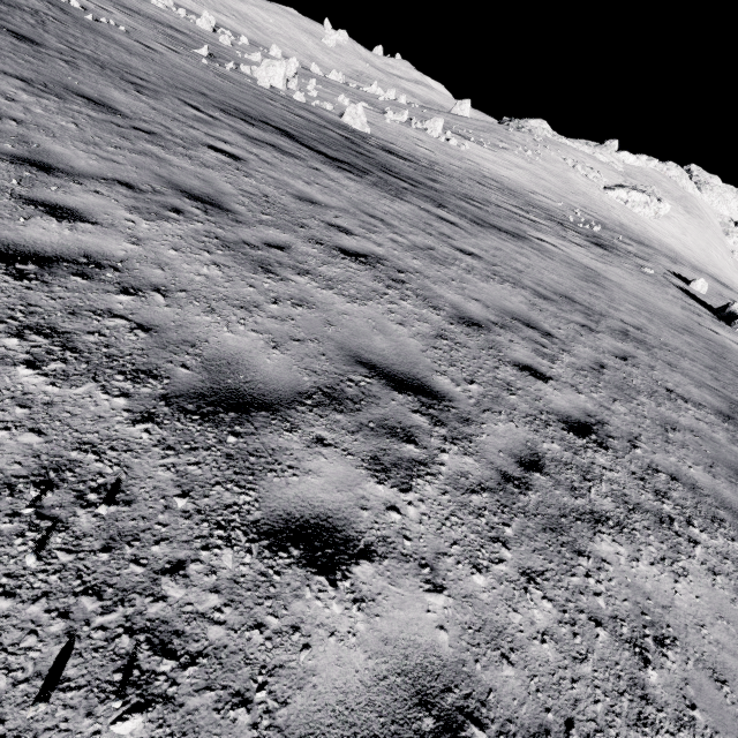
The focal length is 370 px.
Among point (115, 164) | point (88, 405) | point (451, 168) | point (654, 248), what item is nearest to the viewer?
point (88, 405)

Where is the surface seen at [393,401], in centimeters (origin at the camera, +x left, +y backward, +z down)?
(-23, -343, 31)

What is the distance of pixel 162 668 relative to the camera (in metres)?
1.51

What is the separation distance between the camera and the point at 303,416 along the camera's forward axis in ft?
9.35

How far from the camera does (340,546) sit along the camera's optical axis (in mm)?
2184

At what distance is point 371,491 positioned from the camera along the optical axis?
256 cm

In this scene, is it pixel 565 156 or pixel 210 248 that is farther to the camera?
pixel 565 156

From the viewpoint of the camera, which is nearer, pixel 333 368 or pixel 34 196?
pixel 333 368

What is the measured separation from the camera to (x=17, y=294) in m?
2.68

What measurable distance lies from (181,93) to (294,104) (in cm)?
1108

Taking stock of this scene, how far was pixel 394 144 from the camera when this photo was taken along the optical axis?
22.8m

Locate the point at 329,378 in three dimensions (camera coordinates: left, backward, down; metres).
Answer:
(0.36, -3.32, 0.09)

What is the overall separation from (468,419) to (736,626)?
258cm

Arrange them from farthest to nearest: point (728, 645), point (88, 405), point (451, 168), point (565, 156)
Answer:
point (565, 156), point (451, 168), point (728, 645), point (88, 405)

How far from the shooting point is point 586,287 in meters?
12.1

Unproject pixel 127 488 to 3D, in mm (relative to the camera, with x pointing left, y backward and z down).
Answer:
(1290, -1970, 637)

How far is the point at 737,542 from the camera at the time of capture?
3.86 meters

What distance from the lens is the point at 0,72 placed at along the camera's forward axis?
6113 millimetres

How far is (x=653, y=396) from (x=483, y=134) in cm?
4989

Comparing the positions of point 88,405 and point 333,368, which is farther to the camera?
point 333,368

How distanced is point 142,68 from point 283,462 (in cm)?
1414

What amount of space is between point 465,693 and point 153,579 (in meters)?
1.63

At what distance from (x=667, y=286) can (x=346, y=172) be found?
20675 millimetres
